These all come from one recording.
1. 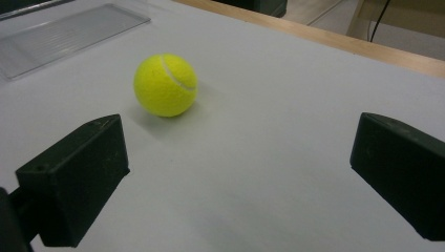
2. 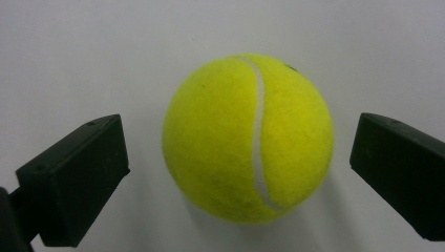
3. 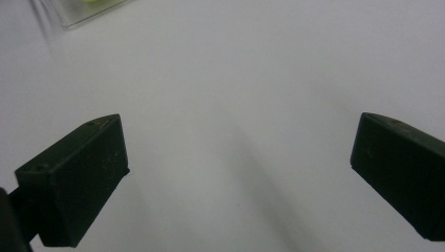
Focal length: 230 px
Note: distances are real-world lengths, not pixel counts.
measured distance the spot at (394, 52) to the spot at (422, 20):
55 millimeters
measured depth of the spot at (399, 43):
218 millimeters
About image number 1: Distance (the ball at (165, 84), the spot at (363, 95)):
232 millimeters
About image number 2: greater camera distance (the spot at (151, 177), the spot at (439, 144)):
The spot at (151, 177)
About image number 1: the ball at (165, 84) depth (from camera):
217 millimeters
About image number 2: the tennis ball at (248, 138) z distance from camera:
66 millimeters
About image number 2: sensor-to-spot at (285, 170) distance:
68 millimeters
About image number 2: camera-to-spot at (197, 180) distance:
73 millimeters
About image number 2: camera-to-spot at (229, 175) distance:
68 millimeters
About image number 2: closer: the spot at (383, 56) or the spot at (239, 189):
The spot at (239, 189)
